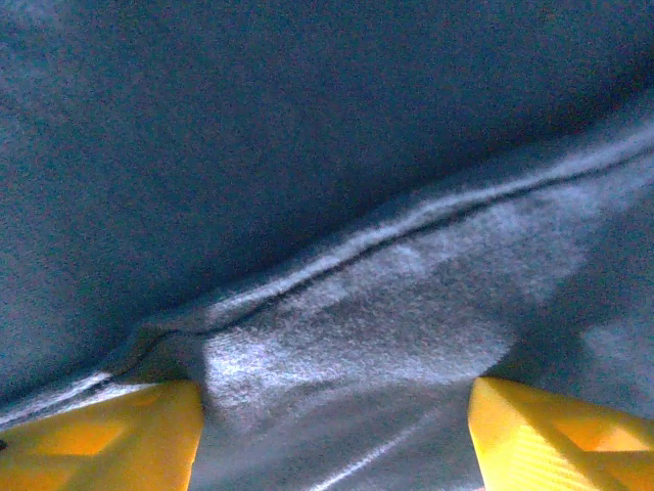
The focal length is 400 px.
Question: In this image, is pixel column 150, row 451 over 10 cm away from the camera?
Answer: No.

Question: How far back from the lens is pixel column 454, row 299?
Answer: 7.5 cm.

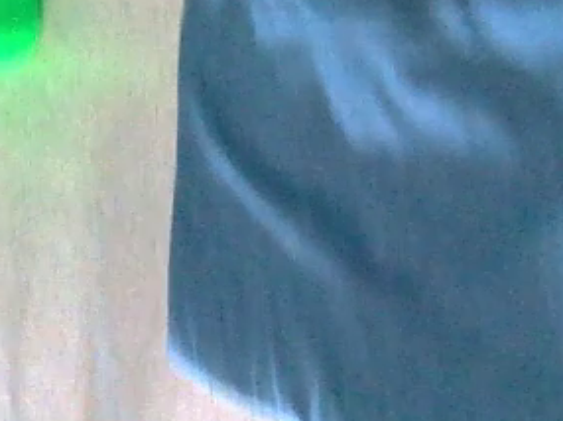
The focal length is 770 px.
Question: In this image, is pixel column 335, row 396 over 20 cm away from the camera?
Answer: Yes.

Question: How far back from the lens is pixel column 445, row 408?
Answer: 28.7 cm.

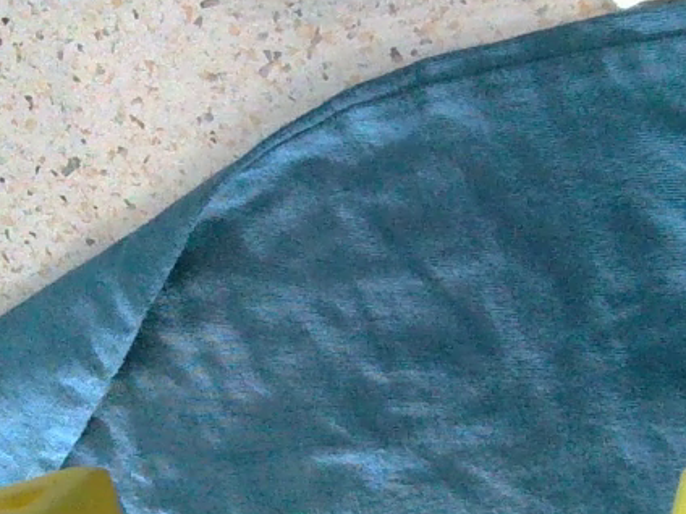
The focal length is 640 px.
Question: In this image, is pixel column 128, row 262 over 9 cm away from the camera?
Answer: Yes.

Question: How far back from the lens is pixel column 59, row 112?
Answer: 17.5 cm.

